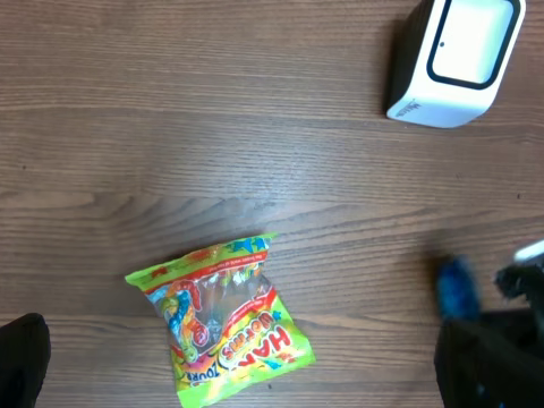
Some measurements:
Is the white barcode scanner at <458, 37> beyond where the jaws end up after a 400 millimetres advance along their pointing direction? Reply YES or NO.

NO

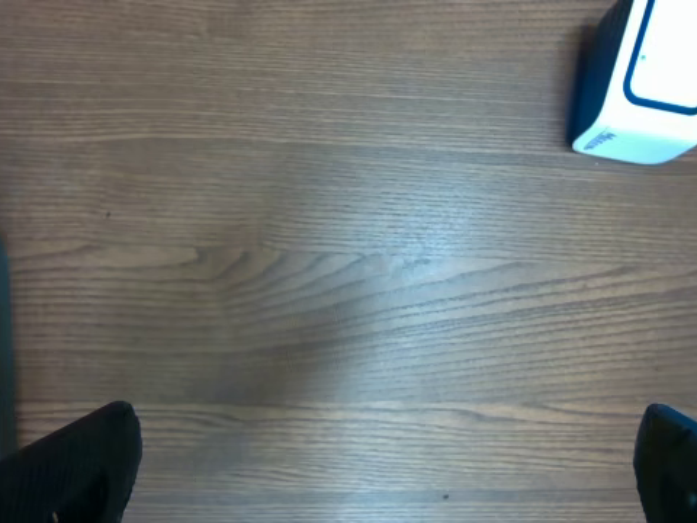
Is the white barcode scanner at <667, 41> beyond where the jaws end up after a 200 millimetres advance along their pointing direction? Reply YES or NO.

YES

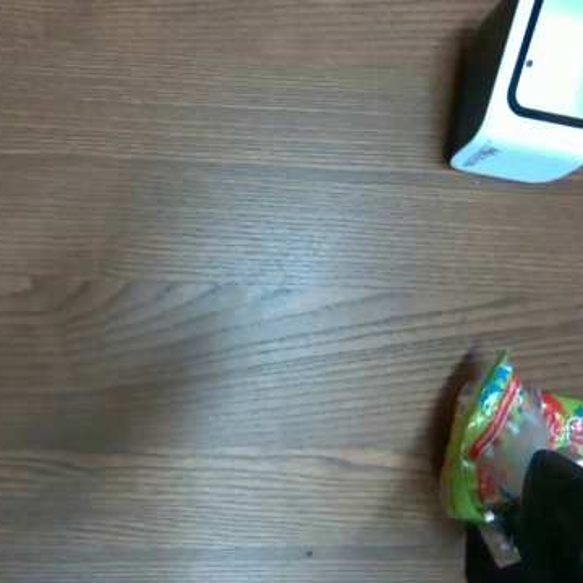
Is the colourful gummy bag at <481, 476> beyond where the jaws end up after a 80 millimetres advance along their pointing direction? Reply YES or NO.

YES

